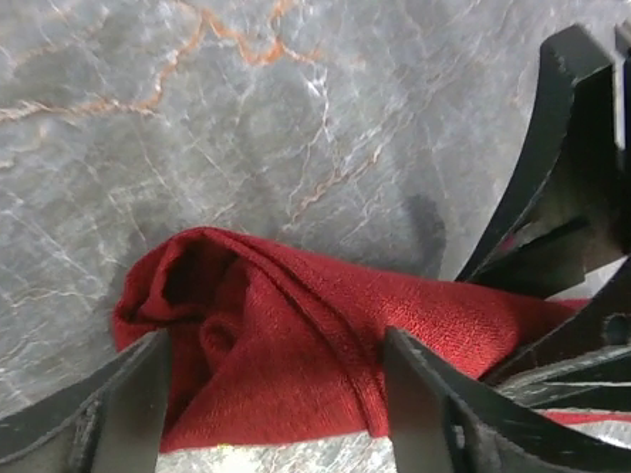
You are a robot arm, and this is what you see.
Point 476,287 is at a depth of 7 in.
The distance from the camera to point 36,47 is 6 in.
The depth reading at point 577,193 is 7 in.
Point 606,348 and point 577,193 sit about 2 in from each other.
